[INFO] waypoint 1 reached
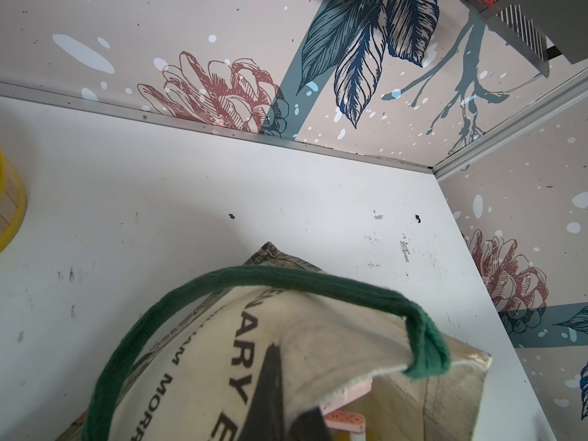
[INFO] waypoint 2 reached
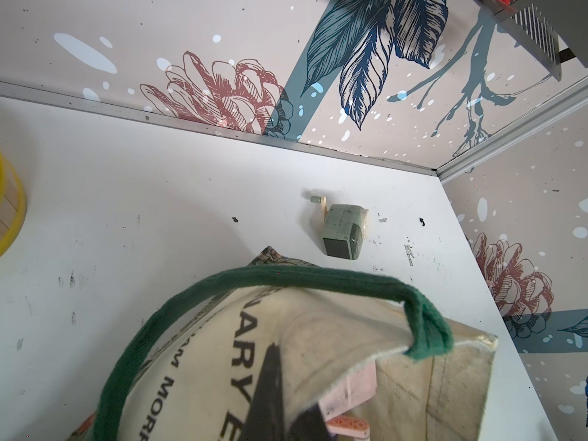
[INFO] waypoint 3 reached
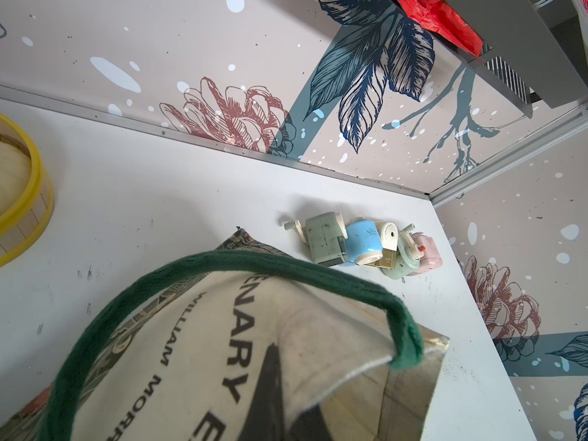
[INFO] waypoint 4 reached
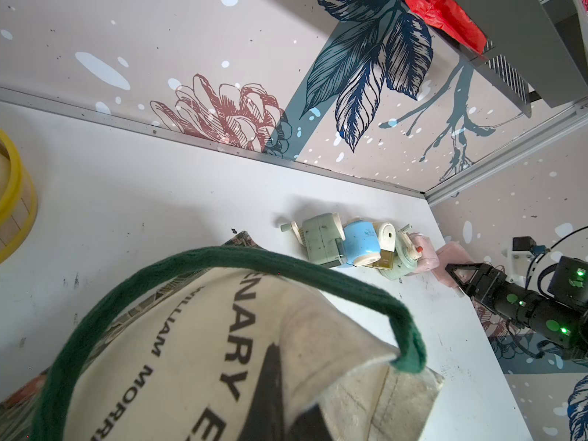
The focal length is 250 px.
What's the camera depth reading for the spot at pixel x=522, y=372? 0.689 m.
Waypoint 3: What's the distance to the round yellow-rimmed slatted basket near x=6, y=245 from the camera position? 0.224 m.
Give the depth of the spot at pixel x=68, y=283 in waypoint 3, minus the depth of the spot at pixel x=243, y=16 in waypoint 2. -0.056 m.
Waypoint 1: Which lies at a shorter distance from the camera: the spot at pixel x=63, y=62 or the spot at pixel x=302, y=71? The spot at pixel x=63, y=62.
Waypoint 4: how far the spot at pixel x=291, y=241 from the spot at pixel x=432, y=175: 0.586 m.
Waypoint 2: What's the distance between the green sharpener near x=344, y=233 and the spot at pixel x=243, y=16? 0.312 m.
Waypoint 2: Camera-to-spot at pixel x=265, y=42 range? 0.352 m.
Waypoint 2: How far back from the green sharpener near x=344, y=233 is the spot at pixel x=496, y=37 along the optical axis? 0.061 m.
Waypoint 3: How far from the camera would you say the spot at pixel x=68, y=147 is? 0.314 m.
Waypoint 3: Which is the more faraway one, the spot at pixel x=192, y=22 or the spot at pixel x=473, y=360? The spot at pixel x=473, y=360.
